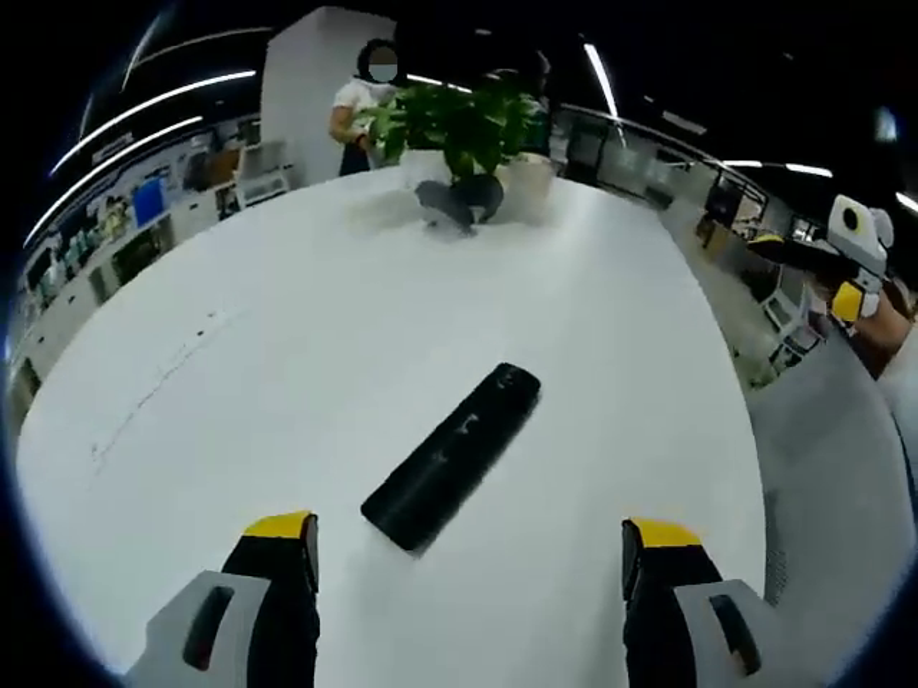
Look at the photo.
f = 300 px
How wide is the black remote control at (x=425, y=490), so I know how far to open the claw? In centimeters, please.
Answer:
approximately 4.0 centimeters
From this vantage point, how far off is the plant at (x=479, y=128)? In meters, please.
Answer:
approximately 0.399 meters
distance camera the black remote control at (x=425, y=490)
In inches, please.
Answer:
approximately 6.1 inches
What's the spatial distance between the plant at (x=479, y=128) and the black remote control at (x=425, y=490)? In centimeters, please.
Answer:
approximately 54.0 centimeters
